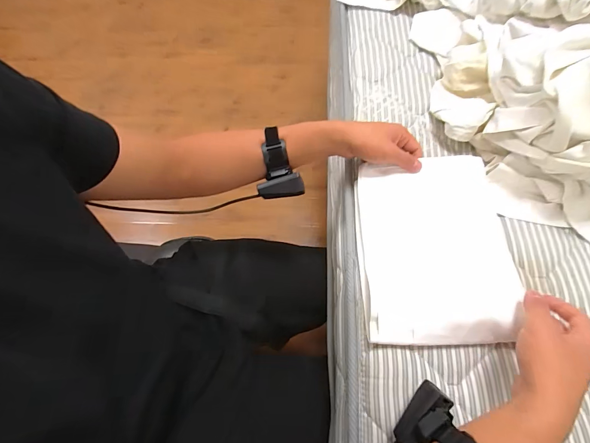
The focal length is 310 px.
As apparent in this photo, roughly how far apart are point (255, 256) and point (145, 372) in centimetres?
29.7

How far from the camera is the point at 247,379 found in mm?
536

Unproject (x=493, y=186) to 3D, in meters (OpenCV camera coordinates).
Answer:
(0.327, -0.057, 0.513)

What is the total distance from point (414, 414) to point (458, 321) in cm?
12.6

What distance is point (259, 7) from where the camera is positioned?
1970 mm

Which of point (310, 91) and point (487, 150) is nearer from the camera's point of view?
point (487, 150)

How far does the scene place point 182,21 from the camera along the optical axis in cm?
195.1

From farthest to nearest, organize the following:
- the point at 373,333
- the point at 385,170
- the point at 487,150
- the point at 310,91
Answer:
1. the point at 310,91
2. the point at 487,150
3. the point at 385,170
4. the point at 373,333

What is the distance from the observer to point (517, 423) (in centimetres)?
29.2

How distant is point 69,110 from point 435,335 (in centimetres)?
47.9

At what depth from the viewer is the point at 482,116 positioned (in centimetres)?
49.5

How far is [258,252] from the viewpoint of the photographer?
2.110 feet

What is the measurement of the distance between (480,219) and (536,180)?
0.131 m

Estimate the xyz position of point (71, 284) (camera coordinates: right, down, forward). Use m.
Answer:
(-0.191, 0.054, 0.266)

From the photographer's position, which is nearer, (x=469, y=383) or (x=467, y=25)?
(x=469, y=383)

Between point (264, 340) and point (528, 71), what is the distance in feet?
2.025

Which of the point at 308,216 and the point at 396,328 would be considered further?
the point at 308,216

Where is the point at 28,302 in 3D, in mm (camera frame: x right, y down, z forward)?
(-189, 57, 221)

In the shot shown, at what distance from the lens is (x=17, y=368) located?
0.211 m

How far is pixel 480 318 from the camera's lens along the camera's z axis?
39.1 cm

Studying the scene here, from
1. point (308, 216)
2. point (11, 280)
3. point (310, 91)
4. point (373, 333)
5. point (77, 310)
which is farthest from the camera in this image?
point (310, 91)

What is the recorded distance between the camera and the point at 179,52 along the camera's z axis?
6.212 ft

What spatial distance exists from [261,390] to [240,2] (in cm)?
219.8
